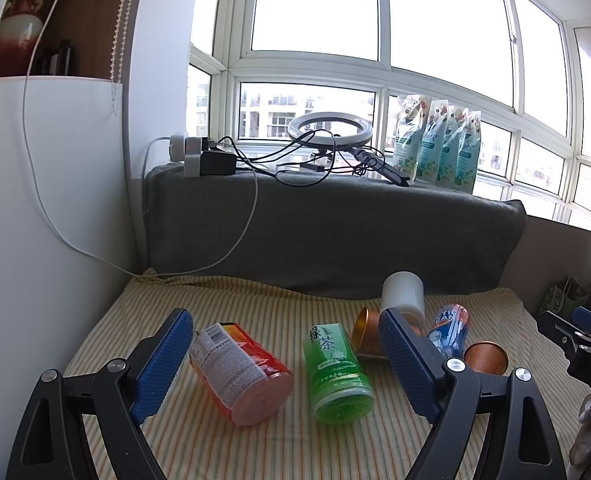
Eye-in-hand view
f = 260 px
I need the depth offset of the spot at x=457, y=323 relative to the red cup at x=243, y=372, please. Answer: 9.3 cm.
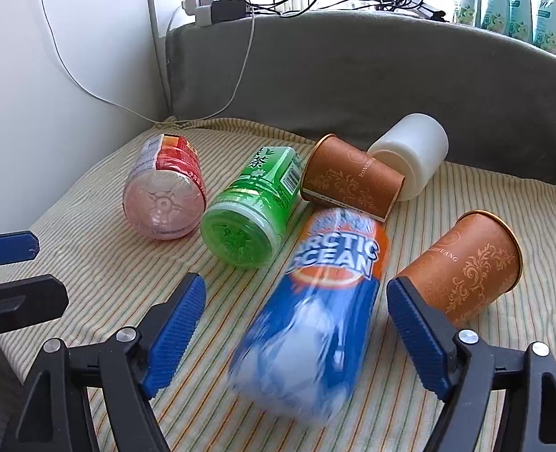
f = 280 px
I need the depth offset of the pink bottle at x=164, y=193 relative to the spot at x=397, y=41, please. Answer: -6.0 cm.
